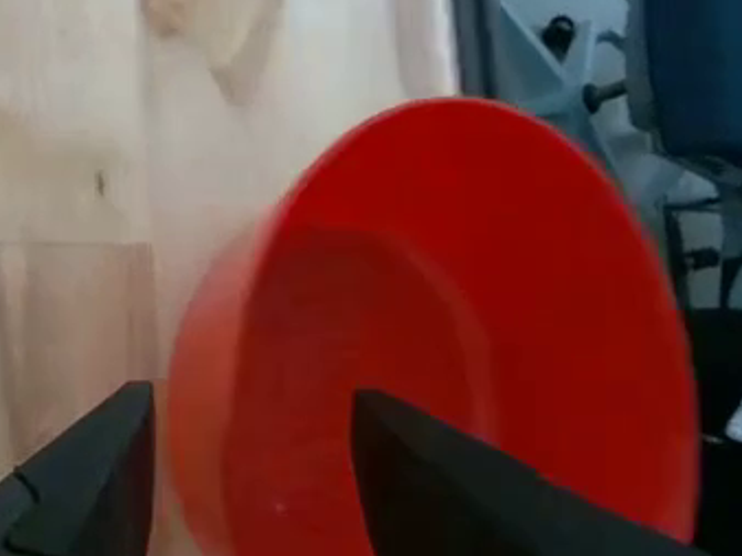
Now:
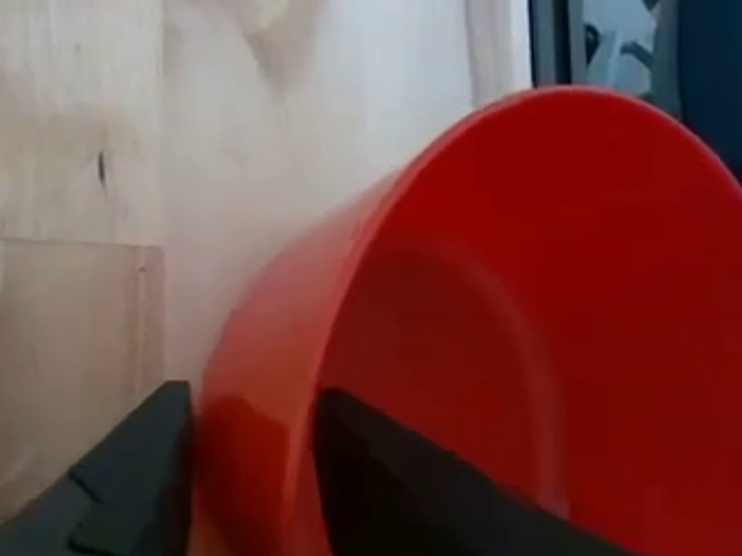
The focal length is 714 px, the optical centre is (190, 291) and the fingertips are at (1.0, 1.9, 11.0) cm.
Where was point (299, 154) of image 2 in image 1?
[259, 163]
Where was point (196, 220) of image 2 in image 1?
[177, 221]
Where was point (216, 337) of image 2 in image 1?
[179, 324]
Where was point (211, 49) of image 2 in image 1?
[183, 84]
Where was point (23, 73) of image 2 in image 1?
[33, 114]
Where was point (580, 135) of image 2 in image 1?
[452, 139]
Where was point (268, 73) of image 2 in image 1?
[232, 100]
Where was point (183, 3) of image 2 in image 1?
[157, 49]
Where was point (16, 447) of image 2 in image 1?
[45, 406]
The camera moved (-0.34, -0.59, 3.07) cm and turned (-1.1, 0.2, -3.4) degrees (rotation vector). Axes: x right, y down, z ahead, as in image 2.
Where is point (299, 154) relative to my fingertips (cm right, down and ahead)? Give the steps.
Same point in image 1: (259, 163)
Lens distortion: small
Corrected for the turn = (259, 163) rotated by (1.1, -0.2, 3.4) degrees = (265, 153)
Disparity in x = 265 - 299 = -34 px
Pixels from centre = 265 - 190 = 75 px
Depth = (focal length * move right - pixels from centre * move ahead) / disparity = (714 * (-0.34) - 75 * 3.07) / (-34) = (-242.76 - 230.25) / (-34) = -473.01 / (-34) = 13.9 cm
Right of the camera = (x - centre x) * depth / focal length = (299 - 190) * 13.9 / 714 = 2.1 cm
Down from the camera = (y - centre y) * depth / focal length = (154 - 291) * 13.9 / 714 = -2.7 cm
Offset = (right, down, depth) - fingertips = (2.1, -2.7, 13.9) - (1.0, 1.9, 11.0) = (1.1, -4.6, 2.9) cm
Between the fingers? no
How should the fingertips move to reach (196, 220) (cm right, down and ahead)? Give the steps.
Same point in image 1: (177, 221)
Lens distortion: small
Corrected for the turn = (177, 221) rotated by (1.1, -0.2, 3.4) degrees = (179, 206)
Disparity in x = 179 - 196 = -17 px
Pixels from centre = 179 - 190 = -11 px
Depth = (focal length * move right - pixels from centre * move ahead) / disparity = (714 * (-0.34) - (-11) * 3.07) / (-17) = (-242.76 - (-33.77)) / (-17) = -208.99 / (-17) = 12.3 cm
Right of the camera = (x - centre x) * depth / focal length = (196 - 190) * 12.3 / 714 = 0.1 cm
Down from the camera = (y - centre y) * depth / focal length = (220 - 291) * 12.3 / 714 = -1.2 cm
Offset = (right, down, depth) - fingertips = (0.1, -1.2, 12.3) - (1.0, 1.9, 11.0) = (-0.9, -3.1, 1.3) cm
Between the fingers? no
